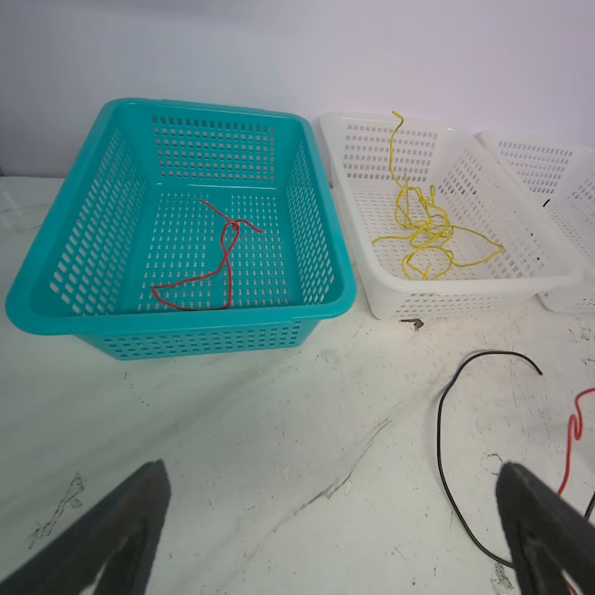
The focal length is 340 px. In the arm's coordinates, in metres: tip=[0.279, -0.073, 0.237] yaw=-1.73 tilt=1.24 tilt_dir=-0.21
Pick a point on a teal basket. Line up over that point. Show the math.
Teal basket: at (128, 236)
Where the gripper would land: (285, 585)
Gap right in the image ≈ -0.219 m
Gap up in the image ≈ 0.300 m
Image right, in the arm's axes = (cos(yaw), sin(yaw)) = (cos(-1.73), sin(-1.73)) = (-0.159, -0.987)
Image up, in the arm's axes = (-sin(yaw), cos(yaw)) = (0.987, -0.159)
Move = gap right × image right + gap up × image up = -0.219 × (-0.159, -0.987) + 0.300 × (0.987, -0.159) = (0.331, 0.168) m
Goal = tip + move = (0.279, -0.073) + (0.331, 0.168) = (0.610, 0.095) m
Distance to move = √(0.331² + 0.168²) = 0.371 m
Already lined up (within 0.02 m)? 0.371 ≥ 0.02, so no
